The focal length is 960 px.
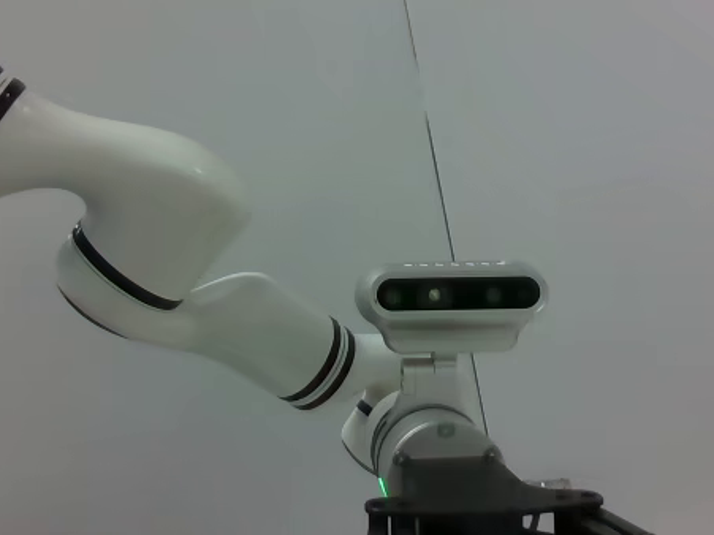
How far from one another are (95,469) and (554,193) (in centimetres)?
42.2

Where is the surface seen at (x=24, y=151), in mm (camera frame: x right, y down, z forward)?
(-141, -49, 411)

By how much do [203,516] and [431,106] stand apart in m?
0.371

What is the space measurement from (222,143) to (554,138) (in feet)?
0.866

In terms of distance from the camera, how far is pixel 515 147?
0.764 m

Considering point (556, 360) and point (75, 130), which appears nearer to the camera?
point (75, 130)

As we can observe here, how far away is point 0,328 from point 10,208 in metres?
0.095

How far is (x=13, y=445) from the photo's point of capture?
752mm

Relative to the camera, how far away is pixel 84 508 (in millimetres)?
751

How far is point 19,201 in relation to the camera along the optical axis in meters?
0.759

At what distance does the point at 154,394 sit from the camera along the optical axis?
0.755 metres

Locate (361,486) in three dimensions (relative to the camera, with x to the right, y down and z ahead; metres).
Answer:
(0.004, 0.173, 0.751)

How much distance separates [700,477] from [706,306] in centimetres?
13.4

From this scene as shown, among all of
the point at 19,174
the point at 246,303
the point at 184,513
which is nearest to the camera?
the point at 19,174

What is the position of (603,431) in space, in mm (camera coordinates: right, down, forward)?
(194, 129, 751)

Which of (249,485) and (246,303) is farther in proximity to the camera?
(249,485)

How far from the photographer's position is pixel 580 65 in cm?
76.7

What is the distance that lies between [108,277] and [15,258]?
0.341m

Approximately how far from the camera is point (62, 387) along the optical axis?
2.475 feet

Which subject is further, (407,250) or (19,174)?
(407,250)

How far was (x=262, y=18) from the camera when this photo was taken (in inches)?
30.25

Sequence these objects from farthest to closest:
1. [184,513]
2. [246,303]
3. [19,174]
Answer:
1. [184,513]
2. [246,303]
3. [19,174]

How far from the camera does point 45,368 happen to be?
755 mm
